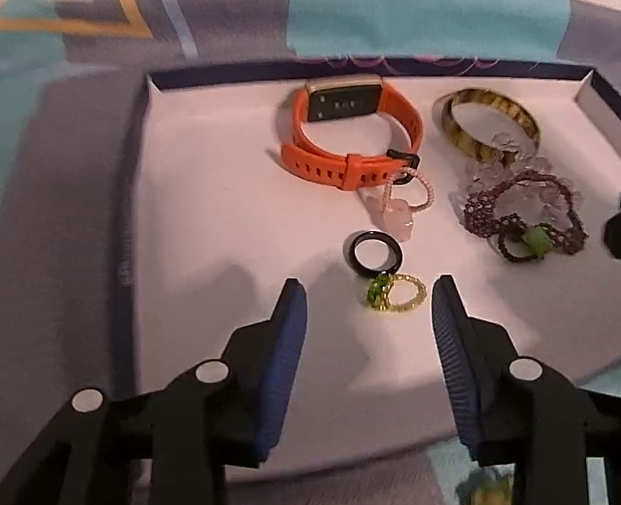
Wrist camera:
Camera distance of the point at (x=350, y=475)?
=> 13.1 cm
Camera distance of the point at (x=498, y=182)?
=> 18.8 cm
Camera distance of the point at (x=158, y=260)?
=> 16.8 cm
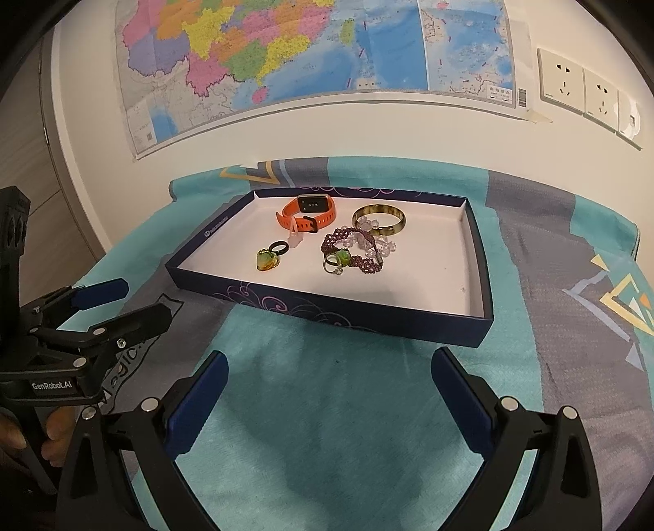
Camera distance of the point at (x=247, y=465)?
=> 11.2 cm
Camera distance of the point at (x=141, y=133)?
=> 45.3 cm
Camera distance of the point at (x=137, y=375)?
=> 16.0 cm
